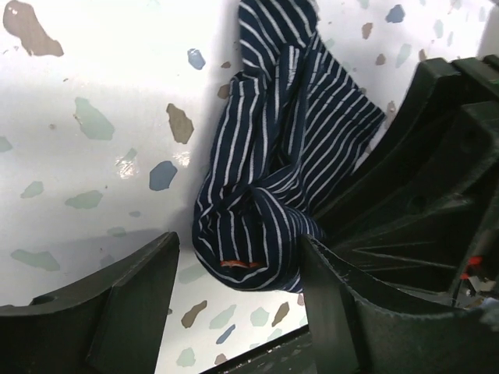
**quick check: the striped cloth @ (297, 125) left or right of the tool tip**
right

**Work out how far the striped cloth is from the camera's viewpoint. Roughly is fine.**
16 cm

